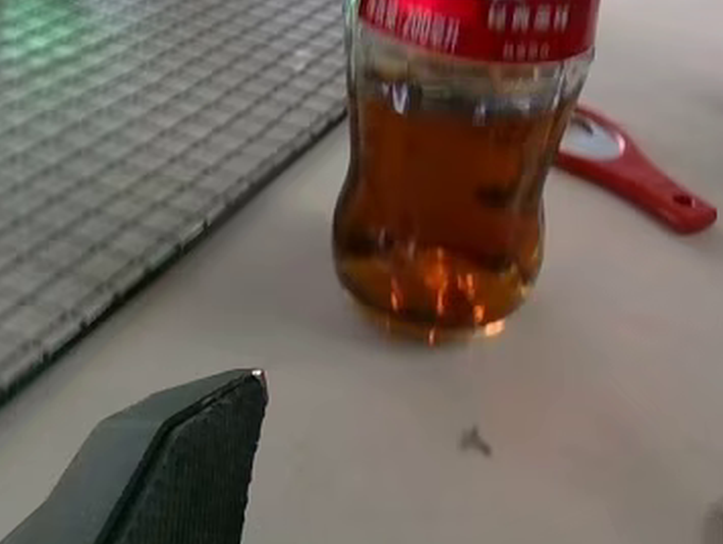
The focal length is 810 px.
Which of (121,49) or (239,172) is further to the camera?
(121,49)

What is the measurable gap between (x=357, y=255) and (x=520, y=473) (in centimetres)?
6.8

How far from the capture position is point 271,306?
0.677ft

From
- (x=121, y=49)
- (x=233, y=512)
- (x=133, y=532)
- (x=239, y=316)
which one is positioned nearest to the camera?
(x=133, y=532)

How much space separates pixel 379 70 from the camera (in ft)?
0.584

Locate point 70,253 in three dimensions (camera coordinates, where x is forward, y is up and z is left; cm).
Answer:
(21.6, 0.4, 7.3)

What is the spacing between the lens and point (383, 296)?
0.658ft

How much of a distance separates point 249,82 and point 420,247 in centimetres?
13.3

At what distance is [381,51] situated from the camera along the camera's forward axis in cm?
17.6

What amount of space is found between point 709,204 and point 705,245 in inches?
0.77

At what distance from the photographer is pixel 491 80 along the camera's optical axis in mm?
170

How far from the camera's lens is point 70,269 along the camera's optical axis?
0.211m

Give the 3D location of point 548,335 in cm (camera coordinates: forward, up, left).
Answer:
(20.6, -1.6, -4.9)

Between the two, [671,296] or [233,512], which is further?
[671,296]

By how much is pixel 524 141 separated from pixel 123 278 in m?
0.104

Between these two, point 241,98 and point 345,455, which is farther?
point 241,98

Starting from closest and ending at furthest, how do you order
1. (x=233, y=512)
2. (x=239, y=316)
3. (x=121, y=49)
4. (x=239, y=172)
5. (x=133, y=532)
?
(x=133, y=532) → (x=233, y=512) → (x=239, y=316) → (x=239, y=172) → (x=121, y=49)

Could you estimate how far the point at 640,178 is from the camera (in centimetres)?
26.7

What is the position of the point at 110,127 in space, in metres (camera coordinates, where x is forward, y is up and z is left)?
(0.269, 0.045, 0.077)

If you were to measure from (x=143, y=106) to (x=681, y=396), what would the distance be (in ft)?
0.639

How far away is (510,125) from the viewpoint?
0.583 ft

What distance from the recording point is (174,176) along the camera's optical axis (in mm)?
249
